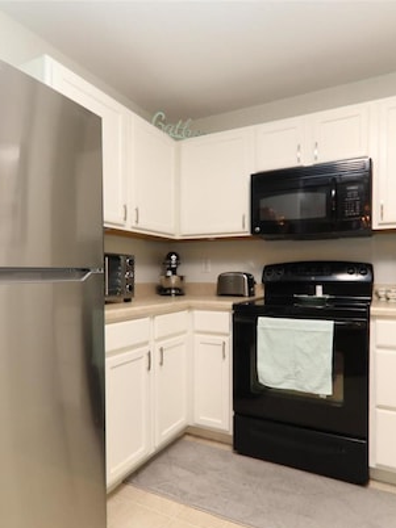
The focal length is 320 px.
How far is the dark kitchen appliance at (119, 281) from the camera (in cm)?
181.0
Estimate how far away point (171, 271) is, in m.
2.525
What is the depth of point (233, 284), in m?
2.359
